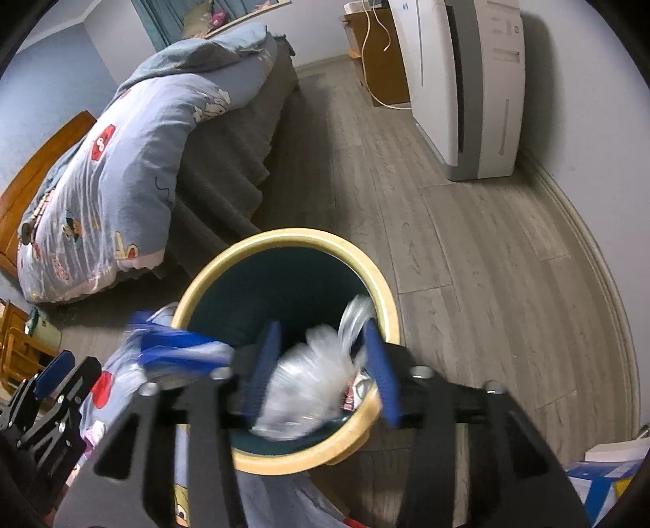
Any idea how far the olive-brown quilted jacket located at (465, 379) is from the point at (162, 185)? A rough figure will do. I can't answer that: there isn't an olive-brown quilted jacket in the photo.
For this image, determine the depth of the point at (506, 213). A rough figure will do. The camera is 50 cm from the point at (506, 213).
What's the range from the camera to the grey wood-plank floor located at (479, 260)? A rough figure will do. Depth: 47 cm.
